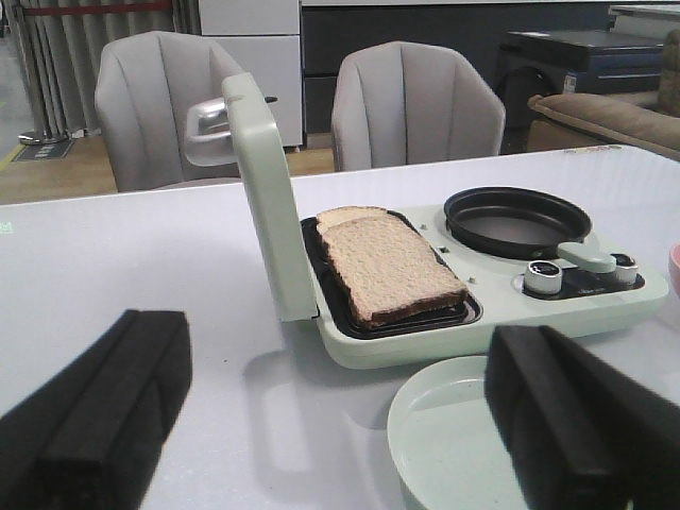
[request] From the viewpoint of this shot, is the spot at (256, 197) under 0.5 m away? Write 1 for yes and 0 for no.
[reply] 1
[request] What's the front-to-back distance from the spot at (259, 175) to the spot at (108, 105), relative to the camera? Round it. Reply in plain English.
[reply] Close to 1.2 m.
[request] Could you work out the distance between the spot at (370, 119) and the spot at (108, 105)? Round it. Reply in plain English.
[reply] Looks like 0.7 m.
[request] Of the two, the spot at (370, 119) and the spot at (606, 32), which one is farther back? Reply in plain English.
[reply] The spot at (606, 32) sits farther back.
